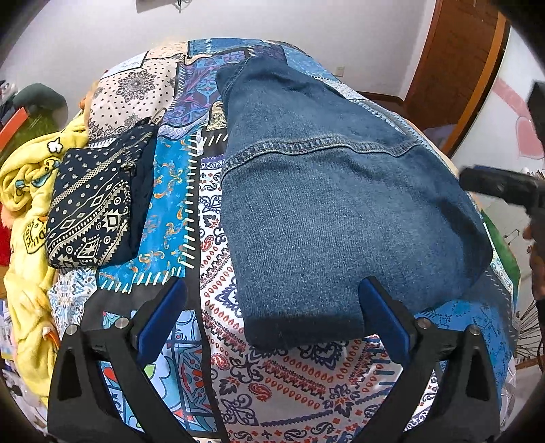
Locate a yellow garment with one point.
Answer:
(27,211)

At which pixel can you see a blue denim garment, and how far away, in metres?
(324, 204), 0.127 metres

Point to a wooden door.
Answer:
(459, 68)

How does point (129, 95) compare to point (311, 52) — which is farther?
point (311, 52)

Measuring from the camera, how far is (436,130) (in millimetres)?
1117

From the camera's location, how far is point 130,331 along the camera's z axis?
5.9cm

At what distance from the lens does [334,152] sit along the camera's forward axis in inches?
5.92

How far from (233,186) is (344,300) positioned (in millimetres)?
102

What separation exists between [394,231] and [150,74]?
587 millimetres

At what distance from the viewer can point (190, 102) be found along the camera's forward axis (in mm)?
362

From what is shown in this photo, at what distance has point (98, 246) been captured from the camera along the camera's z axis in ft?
0.654

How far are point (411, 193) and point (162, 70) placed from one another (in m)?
0.583

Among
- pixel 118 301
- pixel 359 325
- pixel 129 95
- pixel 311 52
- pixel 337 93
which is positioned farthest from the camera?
pixel 311 52

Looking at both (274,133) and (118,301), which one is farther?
(118,301)

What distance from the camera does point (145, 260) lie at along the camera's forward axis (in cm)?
20.0

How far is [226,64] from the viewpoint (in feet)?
1.319

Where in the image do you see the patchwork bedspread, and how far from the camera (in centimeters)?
[177,190], 22.9 centimeters

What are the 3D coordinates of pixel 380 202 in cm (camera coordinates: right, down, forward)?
(7.6, -1.2, 13.4)

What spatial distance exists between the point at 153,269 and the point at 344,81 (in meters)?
1.902

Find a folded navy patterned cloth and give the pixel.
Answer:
(91,211)

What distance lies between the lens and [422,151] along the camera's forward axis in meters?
0.164

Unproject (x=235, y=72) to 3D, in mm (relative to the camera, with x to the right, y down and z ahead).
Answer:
(-47, -185, 211)
